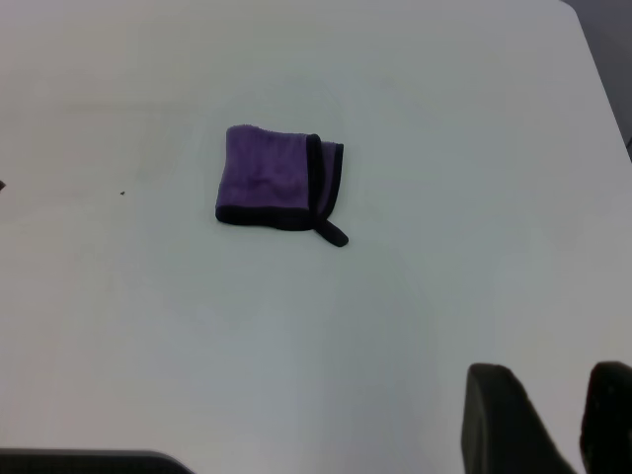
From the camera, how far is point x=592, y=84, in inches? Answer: Around 26.8 in.
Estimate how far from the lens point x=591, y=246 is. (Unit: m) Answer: Its depth is about 0.565 m.
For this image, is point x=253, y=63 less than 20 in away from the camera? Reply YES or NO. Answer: NO
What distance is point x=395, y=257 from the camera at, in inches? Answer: The depth is 21.8 in.
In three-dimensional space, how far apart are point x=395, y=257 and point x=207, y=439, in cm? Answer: 22.8 cm
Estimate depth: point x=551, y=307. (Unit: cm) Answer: It's about 53.0 cm away.
